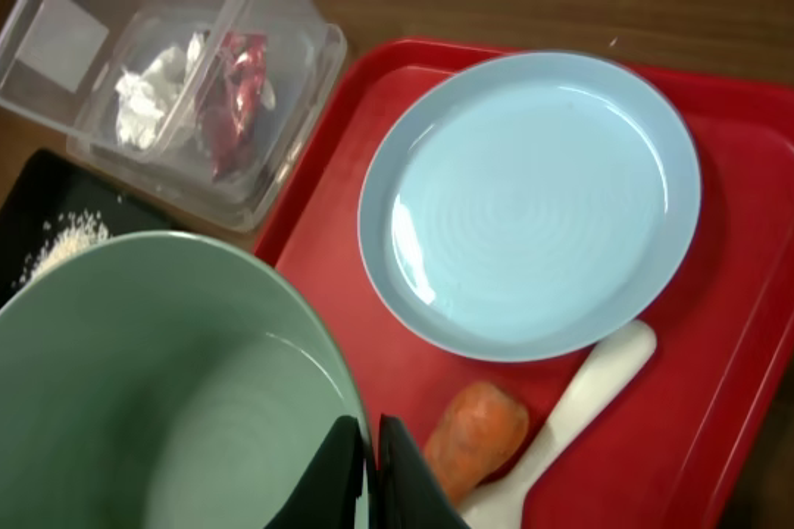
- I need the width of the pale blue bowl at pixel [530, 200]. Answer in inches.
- Approximately 7.2 inches.
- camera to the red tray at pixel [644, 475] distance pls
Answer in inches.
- Its depth is about 8.6 inches.
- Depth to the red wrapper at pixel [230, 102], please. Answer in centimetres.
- Its depth is about 33.4 centimetres.
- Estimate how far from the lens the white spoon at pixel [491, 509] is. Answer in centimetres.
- I'd say 23.5 centimetres.
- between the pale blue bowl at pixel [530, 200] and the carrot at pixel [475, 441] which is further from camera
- The pale blue bowl, by depth.
